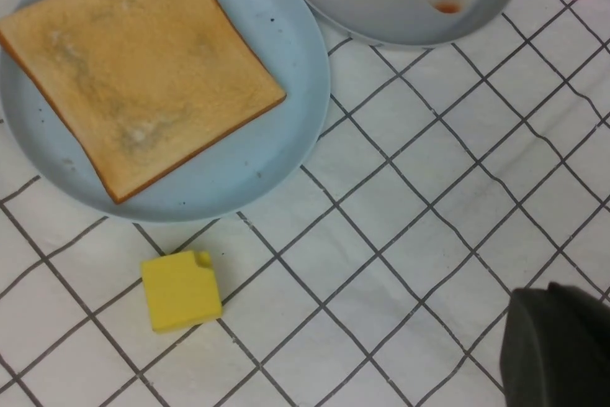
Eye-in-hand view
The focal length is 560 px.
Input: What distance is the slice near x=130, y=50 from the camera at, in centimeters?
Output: It's roughly 32 centimeters from the lens.
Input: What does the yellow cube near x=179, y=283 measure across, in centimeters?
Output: Looks like 3 centimeters.
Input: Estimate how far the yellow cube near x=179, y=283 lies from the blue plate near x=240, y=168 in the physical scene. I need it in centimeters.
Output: Estimated: 9 centimeters.
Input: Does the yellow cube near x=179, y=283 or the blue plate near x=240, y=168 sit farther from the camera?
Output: It's the blue plate.
